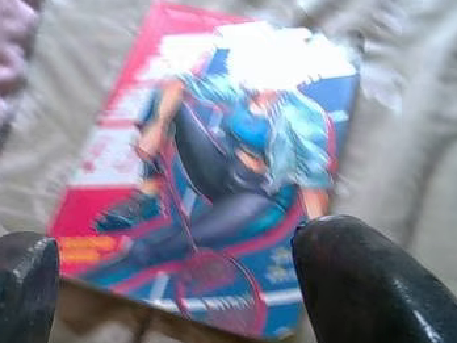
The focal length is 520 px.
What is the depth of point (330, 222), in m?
0.095
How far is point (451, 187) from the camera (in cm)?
30.2
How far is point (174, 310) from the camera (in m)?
0.282
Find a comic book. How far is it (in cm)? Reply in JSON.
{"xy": [210, 159], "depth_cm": 31.5}
